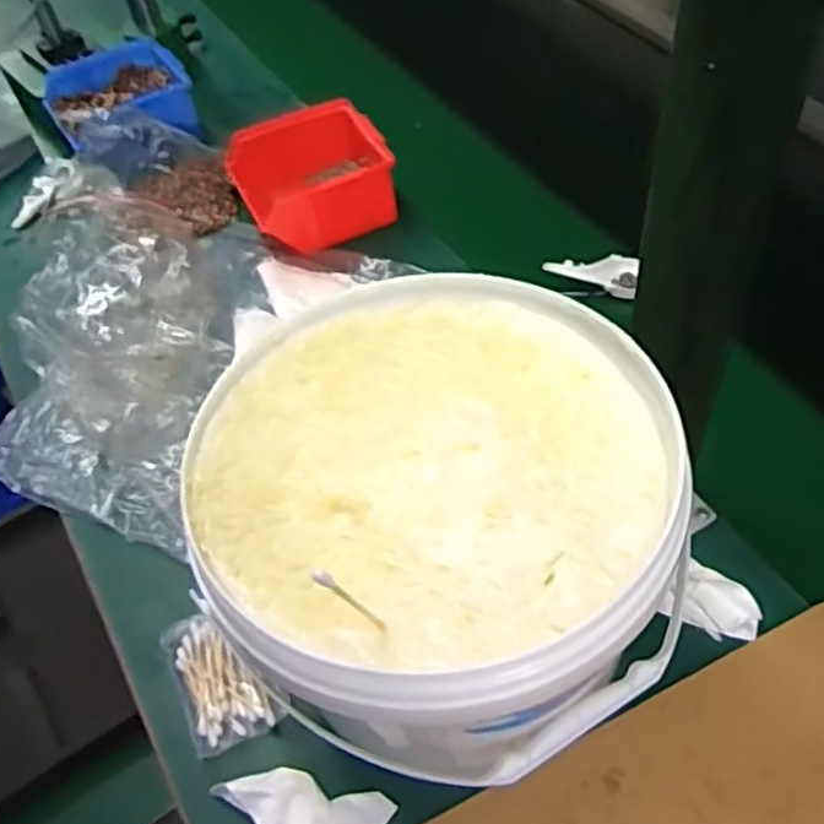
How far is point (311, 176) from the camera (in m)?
0.710
